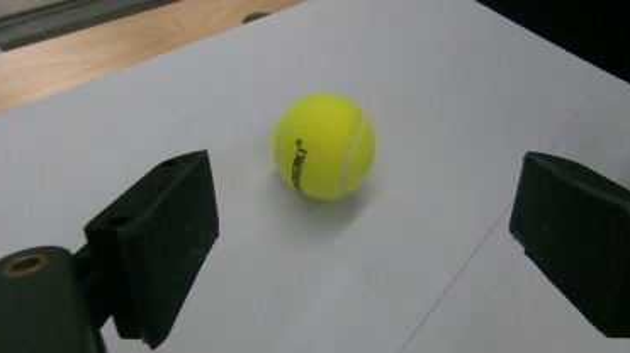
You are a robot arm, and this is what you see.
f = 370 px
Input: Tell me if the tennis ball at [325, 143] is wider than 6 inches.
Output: no
